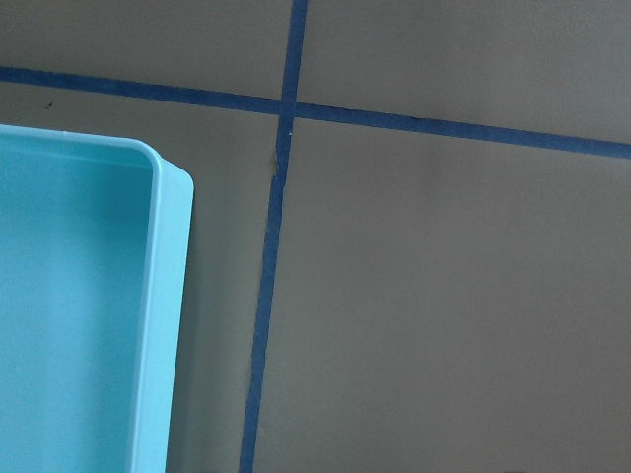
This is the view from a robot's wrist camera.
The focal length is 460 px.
**What distance separates the point at (519, 144) from the camera? Write numbers in words.**
three hundred twenty-four millimetres

**How far apart, point to point, are the point at (14, 109) and the point at (519, 144)? Write numbers in words.**
three hundred fifty-three millimetres

**what is distance between the point at (587, 152) and the point at (34, 325)
Write numbers in words.**
four hundred twelve millimetres

**What is the depth value of the point at (475, 149)? Write numbers in words.**
three hundred twenty-three millimetres

**How far off is the point at (174, 144) from whoever took this picture? Write numbers in words.**
three hundred seventeen millimetres

**Does the point at (215, 216) sit beyond the 100 millimetres mark from the camera?**
yep

**How far does the camera sit from the point at (14, 109)? Write numbers in words.**
three hundred thirteen millimetres

**Less than 200 millimetres between the lens and the point at (587, 152)?**
nope

